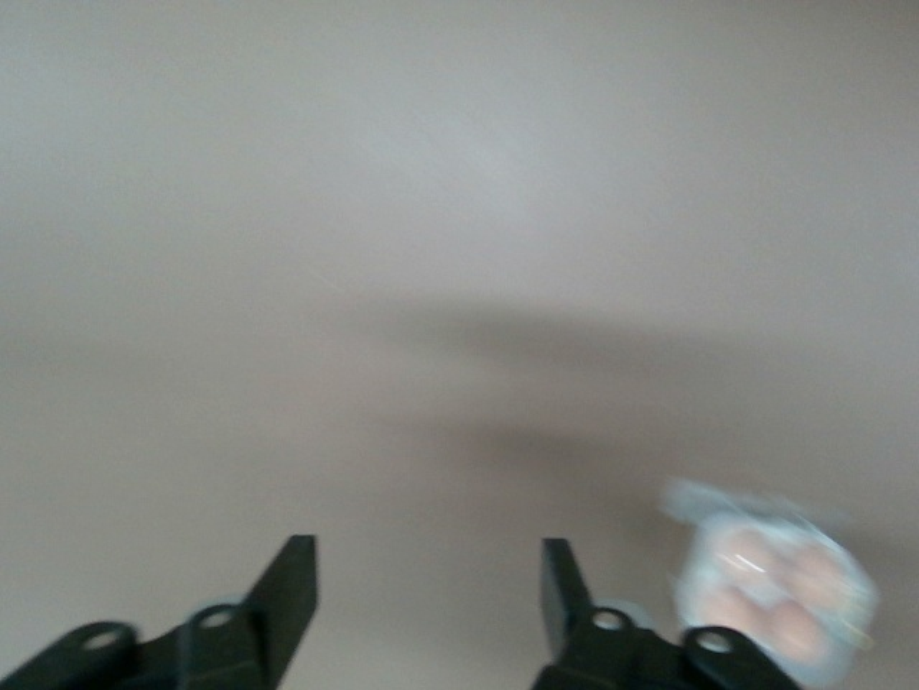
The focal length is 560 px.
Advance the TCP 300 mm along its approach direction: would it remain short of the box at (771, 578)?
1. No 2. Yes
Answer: 1.
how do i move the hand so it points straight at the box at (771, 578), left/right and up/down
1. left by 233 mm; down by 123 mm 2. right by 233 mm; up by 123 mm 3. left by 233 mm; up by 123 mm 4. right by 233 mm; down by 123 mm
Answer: 4.
